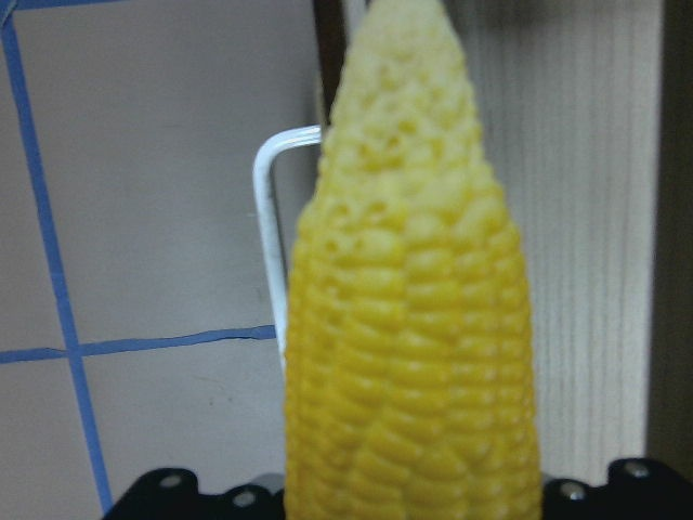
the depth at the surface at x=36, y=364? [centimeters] 37.8cm
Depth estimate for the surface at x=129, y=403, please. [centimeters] 39.0cm
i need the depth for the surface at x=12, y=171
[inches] 13.6in
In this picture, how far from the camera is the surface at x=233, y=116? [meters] 0.349m
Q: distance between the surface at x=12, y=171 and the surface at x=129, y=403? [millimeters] 189mm
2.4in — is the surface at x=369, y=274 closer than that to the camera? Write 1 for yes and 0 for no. 0
